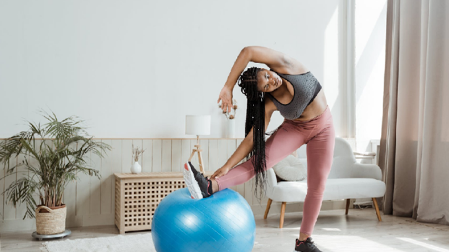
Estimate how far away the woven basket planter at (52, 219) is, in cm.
365.2
